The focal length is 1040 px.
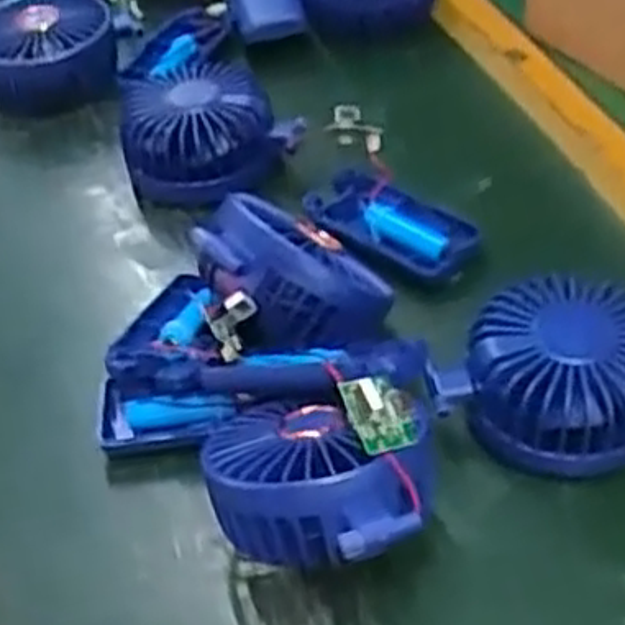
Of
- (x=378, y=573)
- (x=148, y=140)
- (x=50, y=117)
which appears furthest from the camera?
(x=50, y=117)

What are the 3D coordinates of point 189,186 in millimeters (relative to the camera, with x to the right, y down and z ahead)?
(-69, -70, 586)

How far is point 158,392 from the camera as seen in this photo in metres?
0.47

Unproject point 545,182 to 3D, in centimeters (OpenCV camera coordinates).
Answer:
(12.6, -6.9, 57.6)

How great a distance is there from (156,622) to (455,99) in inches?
14.80

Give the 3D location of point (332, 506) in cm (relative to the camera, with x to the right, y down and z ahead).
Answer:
(0.7, 6.8, 35.7)

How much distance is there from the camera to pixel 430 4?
2.270ft

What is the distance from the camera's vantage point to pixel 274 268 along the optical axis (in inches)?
17.24

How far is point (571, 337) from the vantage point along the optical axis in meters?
0.44

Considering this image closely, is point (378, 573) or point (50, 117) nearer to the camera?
point (378, 573)

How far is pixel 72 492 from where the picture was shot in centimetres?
46.4

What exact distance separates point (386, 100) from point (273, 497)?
1.144 ft

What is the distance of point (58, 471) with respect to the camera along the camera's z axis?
478 mm

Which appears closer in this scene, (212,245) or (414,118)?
(212,245)

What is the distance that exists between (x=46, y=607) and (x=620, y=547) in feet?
0.76

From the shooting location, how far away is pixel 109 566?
0.42 meters

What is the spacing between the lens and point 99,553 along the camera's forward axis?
0.43 m

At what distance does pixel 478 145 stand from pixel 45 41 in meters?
0.28

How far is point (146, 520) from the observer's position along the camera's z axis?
0.44 meters

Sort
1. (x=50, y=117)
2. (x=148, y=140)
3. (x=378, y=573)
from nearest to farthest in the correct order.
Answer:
(x=378, y=573) < (x=148, y=140) < (x=50, y=117)

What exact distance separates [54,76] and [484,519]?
41.4 cm

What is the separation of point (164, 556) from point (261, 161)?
25.2 centimetres
